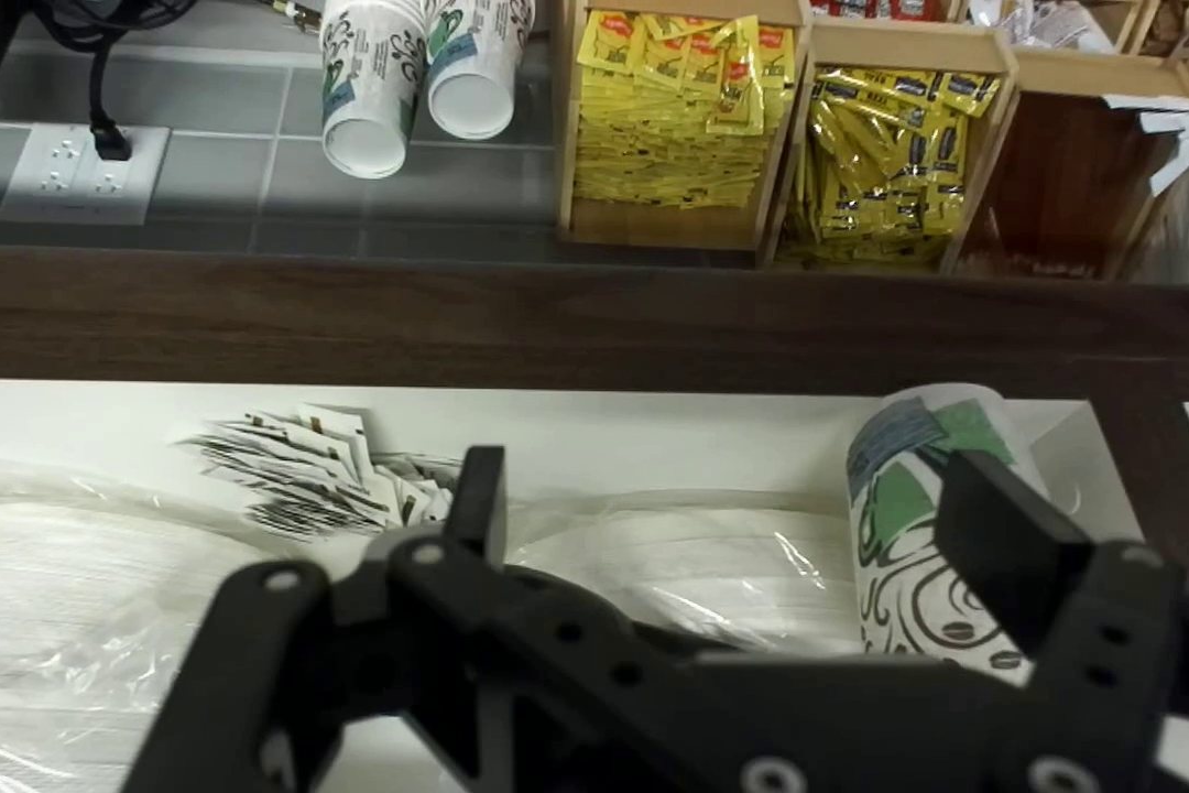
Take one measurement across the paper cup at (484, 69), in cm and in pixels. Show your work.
Real size ≈ 6.0 cm
Endpoints: (429, 69), (516, 69)
Apparent size = 516 − 429 = 87 px
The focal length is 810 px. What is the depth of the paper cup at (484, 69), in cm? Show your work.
Depth = focal length × real size ÷ apparent size = 810 × 6.0 ÷ 87 = 55.9 cm
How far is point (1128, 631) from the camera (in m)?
0.092
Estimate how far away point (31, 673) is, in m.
0.298
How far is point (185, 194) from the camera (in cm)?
71.0
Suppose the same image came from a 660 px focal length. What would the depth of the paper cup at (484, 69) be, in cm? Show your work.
Depth = focal length × real size ÷ apparent size = 660 × 6.0 ÷ 87 = 45.5 cm
